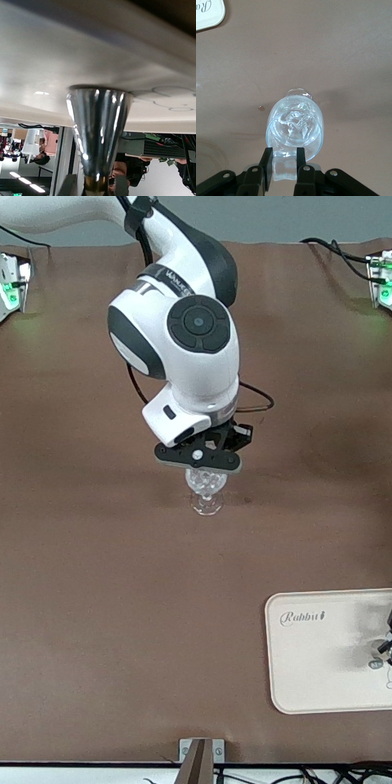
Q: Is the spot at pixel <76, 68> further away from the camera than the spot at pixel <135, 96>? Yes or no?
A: no
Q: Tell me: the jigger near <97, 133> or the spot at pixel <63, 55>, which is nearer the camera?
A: spot at pixel <63, 55>
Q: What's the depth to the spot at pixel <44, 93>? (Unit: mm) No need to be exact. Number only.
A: 174
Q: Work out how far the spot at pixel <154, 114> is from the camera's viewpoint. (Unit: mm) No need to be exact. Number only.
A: 204
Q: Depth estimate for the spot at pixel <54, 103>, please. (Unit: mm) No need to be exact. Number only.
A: 218
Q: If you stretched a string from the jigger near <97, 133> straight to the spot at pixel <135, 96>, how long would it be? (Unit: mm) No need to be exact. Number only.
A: 33
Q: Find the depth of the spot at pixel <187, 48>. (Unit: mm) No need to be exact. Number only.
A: 64
